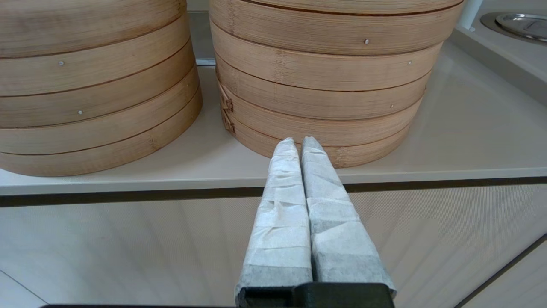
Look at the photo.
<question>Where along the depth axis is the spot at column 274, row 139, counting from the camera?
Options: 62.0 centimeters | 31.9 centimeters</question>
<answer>31.9 centimeters</answer>
